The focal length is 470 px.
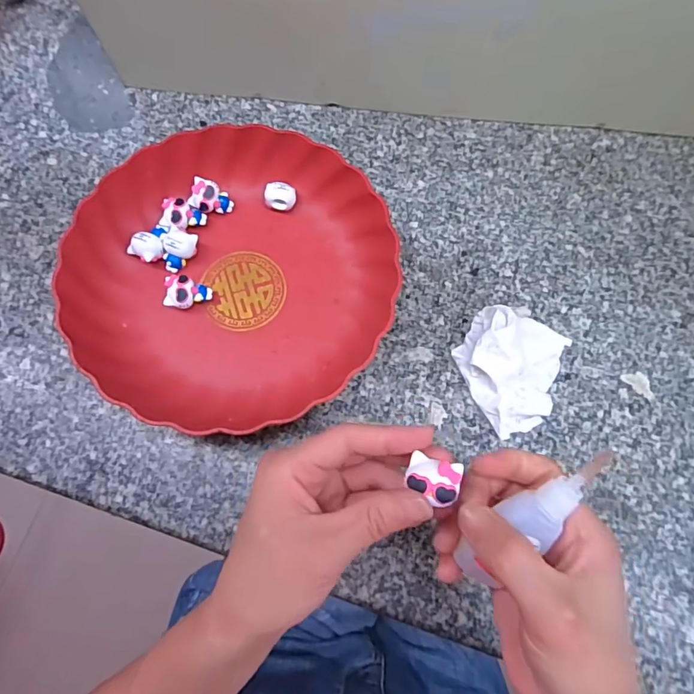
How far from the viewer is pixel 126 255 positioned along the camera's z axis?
0.378 meters

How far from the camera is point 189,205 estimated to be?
1.288 ft

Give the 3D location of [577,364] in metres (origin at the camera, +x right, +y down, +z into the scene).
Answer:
(0.185, 0.014, 0.374)

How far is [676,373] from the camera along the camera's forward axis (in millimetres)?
373

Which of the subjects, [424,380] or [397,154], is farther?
[397,154]

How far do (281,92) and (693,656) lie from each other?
0.555 meters

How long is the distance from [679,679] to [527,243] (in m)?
0.333

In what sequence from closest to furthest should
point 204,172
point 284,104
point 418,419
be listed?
point 418,419 < point 204,172 < point 284,104

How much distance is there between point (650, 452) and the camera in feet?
1.161

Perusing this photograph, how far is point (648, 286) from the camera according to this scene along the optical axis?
0.397 m

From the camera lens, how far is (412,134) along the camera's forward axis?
0.442 m

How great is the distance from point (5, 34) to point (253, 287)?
387mm

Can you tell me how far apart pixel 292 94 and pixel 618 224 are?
0.325 meters

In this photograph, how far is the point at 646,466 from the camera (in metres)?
0.350

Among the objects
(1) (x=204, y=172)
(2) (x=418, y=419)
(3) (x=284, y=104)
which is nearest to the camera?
(2) (x=418, y=419)

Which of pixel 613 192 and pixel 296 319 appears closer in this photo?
pixel 296 319

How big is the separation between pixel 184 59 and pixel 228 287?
0.218m

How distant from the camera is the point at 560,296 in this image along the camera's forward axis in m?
0.393

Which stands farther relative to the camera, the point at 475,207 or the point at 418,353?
the point at 475,207

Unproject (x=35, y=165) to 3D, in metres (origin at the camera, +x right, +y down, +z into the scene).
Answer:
(-0.282, -0.164, 0.421)

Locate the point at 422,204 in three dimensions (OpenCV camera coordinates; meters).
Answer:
(0.068, -0.127, 0.417)

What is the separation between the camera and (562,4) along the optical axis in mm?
351

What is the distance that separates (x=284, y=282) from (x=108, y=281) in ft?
0.452
